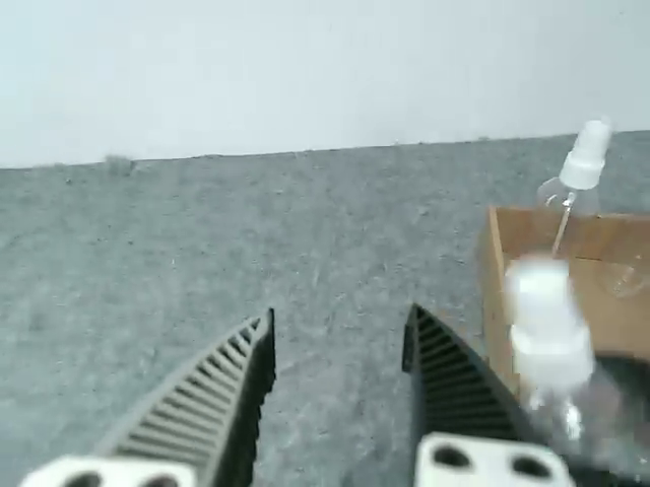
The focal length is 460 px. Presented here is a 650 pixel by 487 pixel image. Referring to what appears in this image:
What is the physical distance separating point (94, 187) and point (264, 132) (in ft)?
0.671

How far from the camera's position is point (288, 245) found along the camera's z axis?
454 mm

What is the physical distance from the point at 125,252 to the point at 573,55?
52.2 cm

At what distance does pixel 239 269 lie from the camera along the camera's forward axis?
1.421 feet

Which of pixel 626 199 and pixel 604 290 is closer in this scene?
pixel 604 290

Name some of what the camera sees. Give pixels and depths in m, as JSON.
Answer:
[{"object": "pale wall", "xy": [306, 71], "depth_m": 0.505}]

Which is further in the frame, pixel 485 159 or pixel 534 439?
pixel 485 159

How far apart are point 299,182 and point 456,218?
17.9 centimetres

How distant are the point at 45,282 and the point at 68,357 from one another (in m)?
0.097

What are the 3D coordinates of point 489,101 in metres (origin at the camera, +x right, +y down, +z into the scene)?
(0.195, -0.172, 0.541)

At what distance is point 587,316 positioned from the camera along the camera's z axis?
389 mm

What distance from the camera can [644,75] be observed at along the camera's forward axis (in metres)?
0.528

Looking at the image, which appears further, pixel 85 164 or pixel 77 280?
pixel 85 164

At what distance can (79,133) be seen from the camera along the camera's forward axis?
53.8 centimetres

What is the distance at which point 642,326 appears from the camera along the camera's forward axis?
380 millimetres

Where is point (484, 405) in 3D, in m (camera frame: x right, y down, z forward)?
(0.031, 0.030, 0.089)

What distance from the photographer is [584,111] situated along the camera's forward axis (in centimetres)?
55.6

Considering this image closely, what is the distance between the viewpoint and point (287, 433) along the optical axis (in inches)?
12.68
